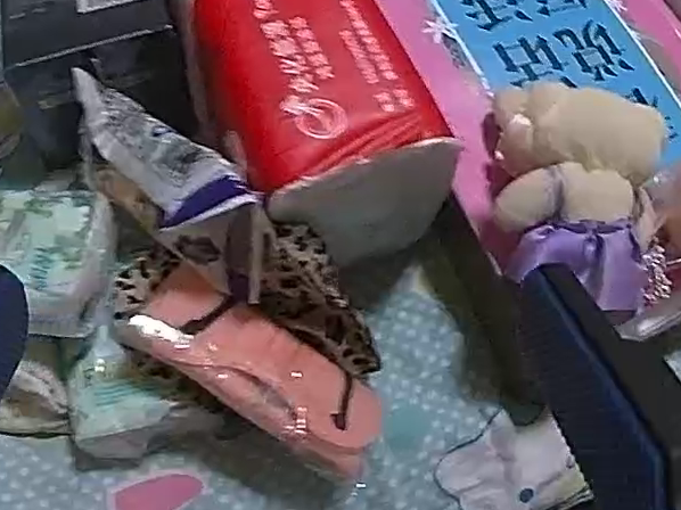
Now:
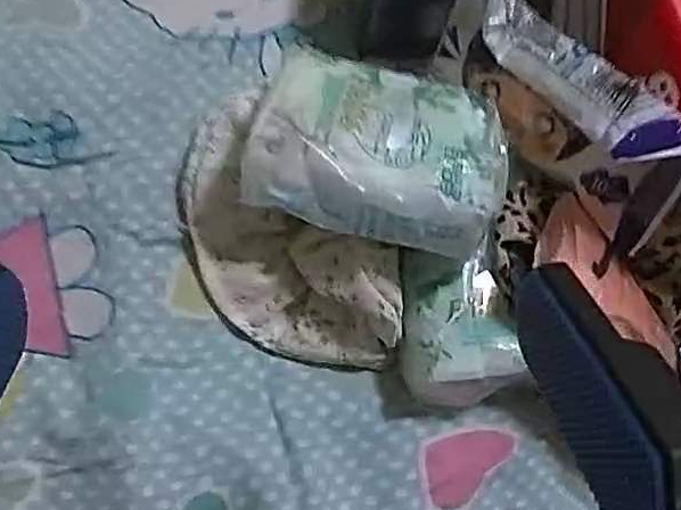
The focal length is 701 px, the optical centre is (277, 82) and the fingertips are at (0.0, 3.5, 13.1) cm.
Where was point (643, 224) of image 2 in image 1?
[244, 275]
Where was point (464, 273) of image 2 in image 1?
[93, 347]
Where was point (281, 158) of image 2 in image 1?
out of view
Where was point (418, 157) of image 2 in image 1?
[18, 262]
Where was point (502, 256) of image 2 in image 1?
[118, 326]
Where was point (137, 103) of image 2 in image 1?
out of view
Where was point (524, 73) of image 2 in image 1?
[120, 164]
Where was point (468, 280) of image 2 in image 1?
[96, 352]
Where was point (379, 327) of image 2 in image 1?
[40, 400]
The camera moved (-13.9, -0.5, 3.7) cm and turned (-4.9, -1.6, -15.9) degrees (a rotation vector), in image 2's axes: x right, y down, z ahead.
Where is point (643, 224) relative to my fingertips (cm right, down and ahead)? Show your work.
Same point in image 1: (244, 275)
Lens distortion: too large to triangulate
Depth: about 20.3 cm
Right of the camera: about 12.0 cm
Down from the camera: about 4.6 cm
From the fingertips = (right, down, depth) - fingertips = (12.0, 4.6, 20.3) - (0.0, 3.5, 13.1) = (12.0, 1.1, 7.2) cm
Would closing now pinch that exact spot? no
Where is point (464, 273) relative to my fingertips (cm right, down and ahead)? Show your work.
Same point in image 1: (93, 347)
Lens distortion: too large to triangulate
Depth: about 20.7 cm
Right of the camera: about 5.8 cm
Down from the camera: about 5.9 cm
From the fingertips = (right, down, depth) - fingertips = (5.8, 5.9, 20.7) - (0.0, 3.5, 13.1) = (5.8, 2.4, 7.6) cm
Would closing now pinch that exact spot? no
